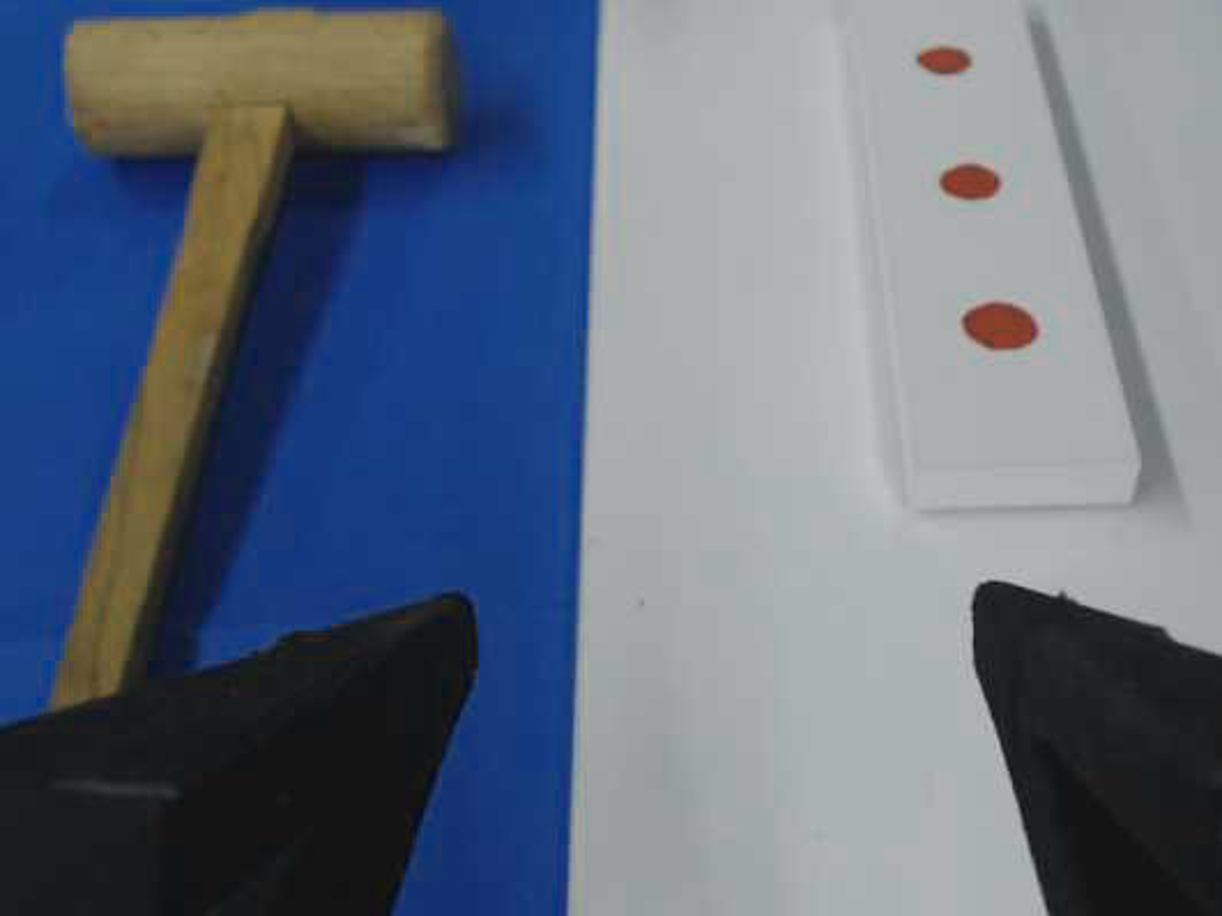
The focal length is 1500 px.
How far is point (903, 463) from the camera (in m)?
0.372
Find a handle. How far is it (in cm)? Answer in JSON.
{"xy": [247, 139], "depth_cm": 46.0}
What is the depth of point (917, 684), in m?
0.348
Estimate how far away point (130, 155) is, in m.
0.491
